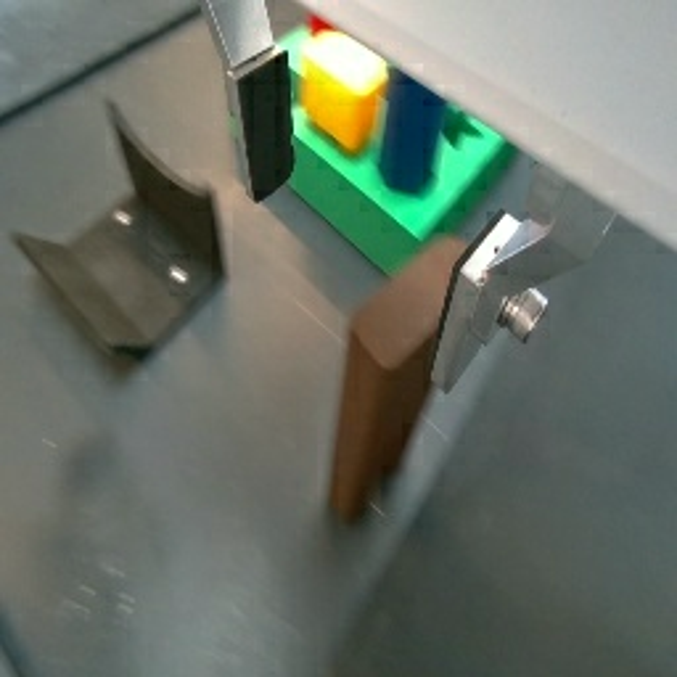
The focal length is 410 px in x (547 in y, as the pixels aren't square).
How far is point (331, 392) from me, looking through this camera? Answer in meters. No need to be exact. 0.31 m
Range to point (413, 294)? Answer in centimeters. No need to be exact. 16 cm
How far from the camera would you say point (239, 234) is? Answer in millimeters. 379 mm
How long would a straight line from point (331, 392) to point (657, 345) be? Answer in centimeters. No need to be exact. 21 cm
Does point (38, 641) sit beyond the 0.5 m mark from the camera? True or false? False
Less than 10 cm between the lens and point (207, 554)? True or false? False
